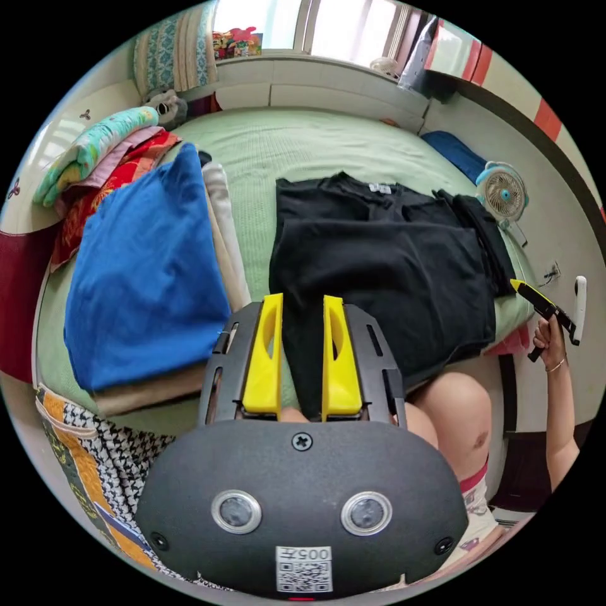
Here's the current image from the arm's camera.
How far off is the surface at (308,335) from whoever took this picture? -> Approximately 267 mm.
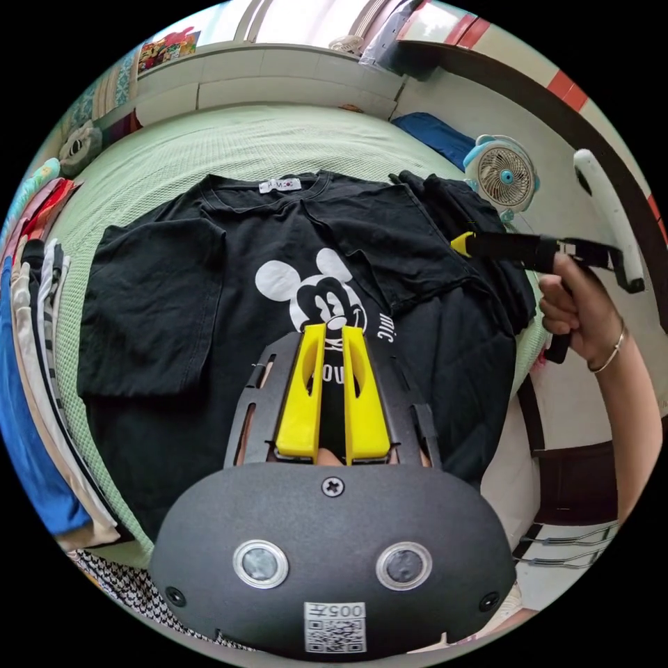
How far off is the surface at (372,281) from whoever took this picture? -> Approximately 229 mm.
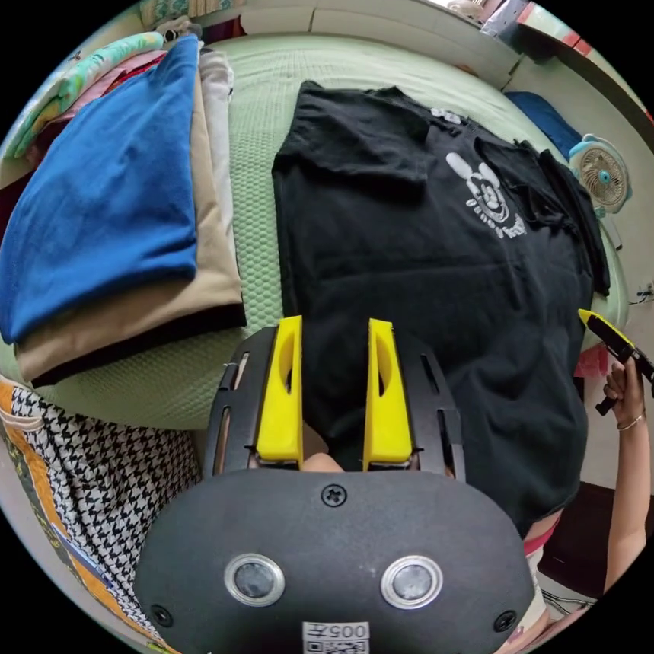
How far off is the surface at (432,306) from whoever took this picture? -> Approximately 196 mm.
